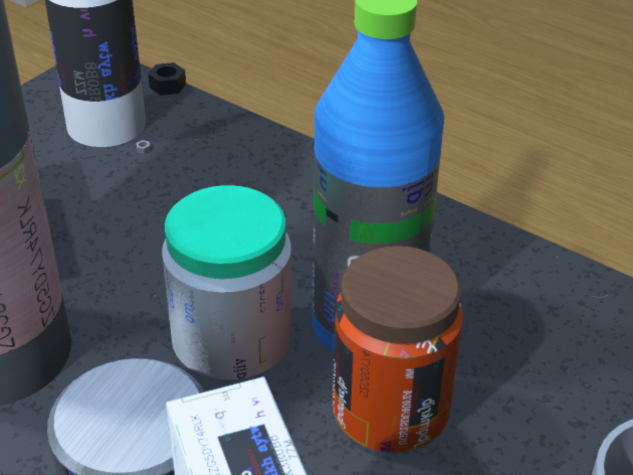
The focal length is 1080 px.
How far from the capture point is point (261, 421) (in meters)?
0.402

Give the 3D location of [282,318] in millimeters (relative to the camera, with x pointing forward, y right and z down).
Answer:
(613, -19, 46)

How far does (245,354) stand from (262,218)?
7.9 centimetres

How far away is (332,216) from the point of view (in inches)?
22.83

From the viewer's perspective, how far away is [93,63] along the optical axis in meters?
0.755

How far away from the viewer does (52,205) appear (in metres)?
0.748

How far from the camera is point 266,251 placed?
573mm

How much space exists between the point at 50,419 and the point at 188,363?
0.302 feet

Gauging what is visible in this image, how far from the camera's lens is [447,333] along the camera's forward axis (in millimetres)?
541

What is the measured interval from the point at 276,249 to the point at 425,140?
10.1 cm

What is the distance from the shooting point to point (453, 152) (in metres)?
2.226

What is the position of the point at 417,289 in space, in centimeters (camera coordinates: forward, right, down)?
(54.1, 5.1, 2.6)

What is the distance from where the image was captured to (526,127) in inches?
90.47

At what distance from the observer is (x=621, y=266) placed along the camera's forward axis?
1.964 metres

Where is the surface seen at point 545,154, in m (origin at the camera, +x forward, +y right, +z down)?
(2.224, 0.472, -0.171)
